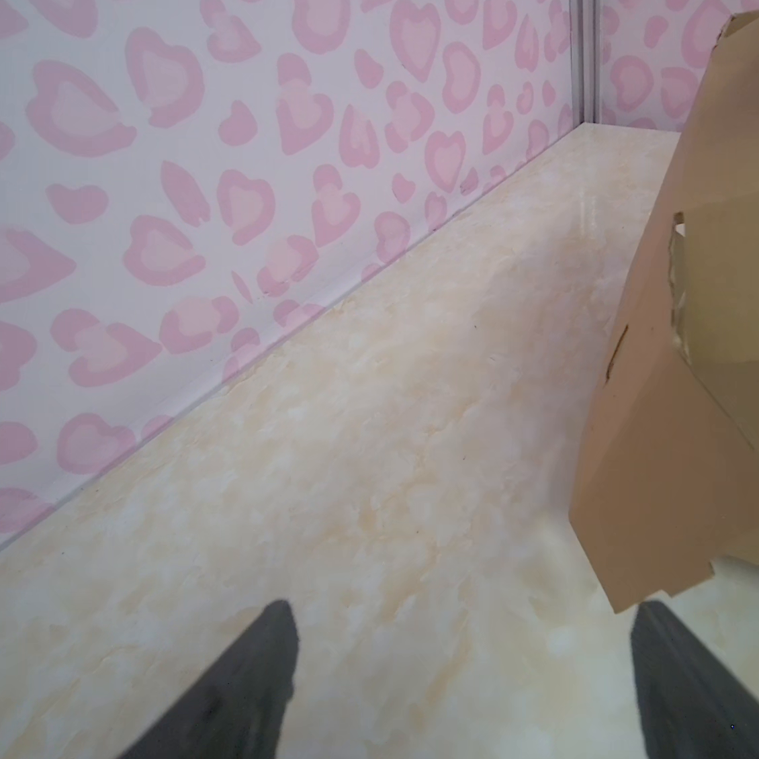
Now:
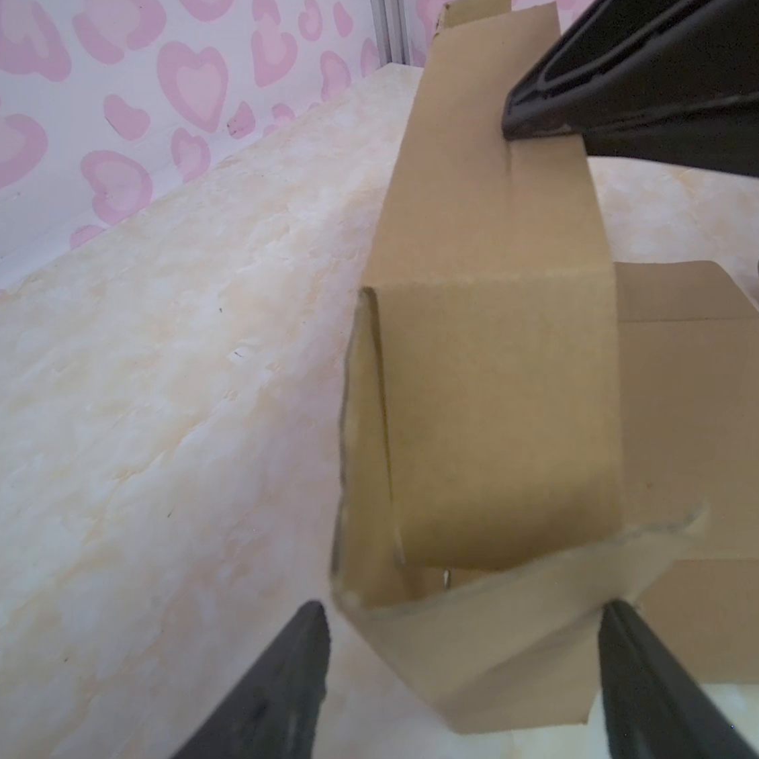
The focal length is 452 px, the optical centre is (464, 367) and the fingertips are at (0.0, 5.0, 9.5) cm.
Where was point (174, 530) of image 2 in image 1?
[468, 468]
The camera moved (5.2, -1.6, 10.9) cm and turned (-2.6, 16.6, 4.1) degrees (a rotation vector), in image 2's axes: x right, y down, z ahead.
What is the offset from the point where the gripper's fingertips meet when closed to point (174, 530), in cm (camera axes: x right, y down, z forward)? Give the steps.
In image 1: (468, 468)
Lens distortion: small
Corrected for the turn = (468, 468) rotated by (2.6, -16.6, -4.1) degrees = (341, 454)
Shift in x = 341 - 174 = 167 px
Pixels from centre = 341 - 464 = -123 px
Depth = (focal length * move right - pixels from centre * move ahead) / shift = (452 * 5.2 - (-123) * 10.9) / 167 = (2350.4 - (-1340.7)) / 167 = 3691.1 / 167 = 22.1 cm
Right of the camera ≈ -14.2 cm
Down from the camera ≈ 7.5 cm
Offset = (right, down, depth) - fingertips = (-14.2, 7.5, 22.1) - (0.0, 5.0, 9.5) = (-14.2, 2.5, 12.6) cm
Is that point where the fingertips would close? no
